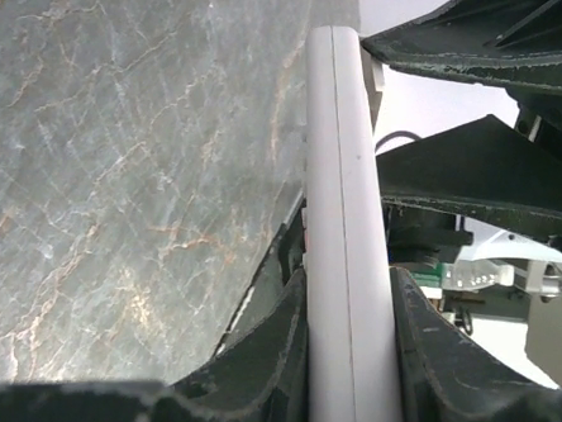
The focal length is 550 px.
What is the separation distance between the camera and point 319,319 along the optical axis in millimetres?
100

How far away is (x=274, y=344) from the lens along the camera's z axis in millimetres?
93

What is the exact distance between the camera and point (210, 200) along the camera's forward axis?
342 mm

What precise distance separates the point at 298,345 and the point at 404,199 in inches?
3.94

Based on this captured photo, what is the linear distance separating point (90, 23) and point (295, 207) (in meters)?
0.297

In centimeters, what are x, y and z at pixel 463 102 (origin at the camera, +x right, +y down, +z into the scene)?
(26.3, -15.6, 75.4)

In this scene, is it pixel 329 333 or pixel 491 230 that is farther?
pixel 491 230

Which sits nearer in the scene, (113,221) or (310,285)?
(310,285)

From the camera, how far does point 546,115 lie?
199 mm

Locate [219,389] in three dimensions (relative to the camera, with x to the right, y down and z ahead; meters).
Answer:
(-0.008, 0.024, 0.074)

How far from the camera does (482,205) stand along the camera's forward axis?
0.596 feet

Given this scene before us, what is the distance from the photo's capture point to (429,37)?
162 millimetres

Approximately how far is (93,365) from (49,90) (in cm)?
11.7

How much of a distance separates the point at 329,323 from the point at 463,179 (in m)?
0.112

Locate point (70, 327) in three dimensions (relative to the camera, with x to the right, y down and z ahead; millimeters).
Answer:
(-84, 47, 236)

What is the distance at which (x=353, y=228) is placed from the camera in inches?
4.39

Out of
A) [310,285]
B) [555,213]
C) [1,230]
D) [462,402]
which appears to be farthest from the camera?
[1,230]

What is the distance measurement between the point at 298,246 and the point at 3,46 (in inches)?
12.72

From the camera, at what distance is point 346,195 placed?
117 millimetres

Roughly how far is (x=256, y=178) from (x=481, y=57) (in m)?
0.269

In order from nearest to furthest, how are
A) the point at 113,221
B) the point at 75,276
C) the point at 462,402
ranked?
the point at 462,402 → the point at 75,276 → the point at 113,221

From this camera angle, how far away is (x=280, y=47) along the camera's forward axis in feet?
1.421

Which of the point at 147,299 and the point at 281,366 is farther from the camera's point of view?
the point at 147,299
